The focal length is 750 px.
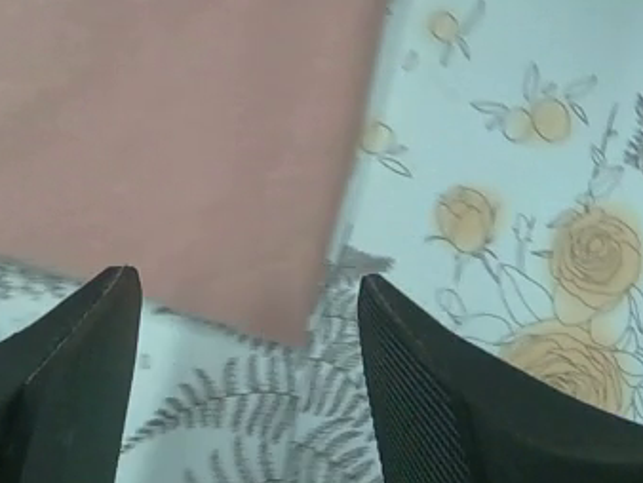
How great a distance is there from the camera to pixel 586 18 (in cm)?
22.6

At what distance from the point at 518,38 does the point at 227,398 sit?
0.451 ft

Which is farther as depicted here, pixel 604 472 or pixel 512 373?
pixel 512 373

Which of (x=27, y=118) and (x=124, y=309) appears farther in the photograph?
(x=27, y=118)

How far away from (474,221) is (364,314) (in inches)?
3.54

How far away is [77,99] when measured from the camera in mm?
217

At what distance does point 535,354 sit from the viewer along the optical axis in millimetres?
227

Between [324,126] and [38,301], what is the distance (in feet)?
0.329

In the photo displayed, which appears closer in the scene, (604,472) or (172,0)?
(604,472)

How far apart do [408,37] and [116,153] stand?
0.094 meters

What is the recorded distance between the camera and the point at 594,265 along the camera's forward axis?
0.747 ft

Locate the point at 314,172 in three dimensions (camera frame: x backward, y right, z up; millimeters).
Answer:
(-222, -2, 21)

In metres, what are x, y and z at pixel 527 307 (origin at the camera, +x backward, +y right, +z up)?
(-0.227, 0.060, -0.019)

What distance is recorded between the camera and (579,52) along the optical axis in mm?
226

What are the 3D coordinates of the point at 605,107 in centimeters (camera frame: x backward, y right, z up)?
(-22.7, 8.4, 4.0)

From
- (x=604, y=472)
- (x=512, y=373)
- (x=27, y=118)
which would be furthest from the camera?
(x=27, y=118)

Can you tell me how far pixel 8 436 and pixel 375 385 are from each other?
6.9cm

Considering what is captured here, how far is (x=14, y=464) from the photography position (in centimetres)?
7.6

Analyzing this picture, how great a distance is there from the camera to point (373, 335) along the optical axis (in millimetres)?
131

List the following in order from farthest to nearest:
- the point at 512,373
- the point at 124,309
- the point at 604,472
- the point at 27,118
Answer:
1. the point at 27,118
2. the point at 124,309
3. the point at 512,373
4. the point at 604,472

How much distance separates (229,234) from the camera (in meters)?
0.221

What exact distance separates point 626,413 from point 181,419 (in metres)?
0.130

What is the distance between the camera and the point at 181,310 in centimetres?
22.1
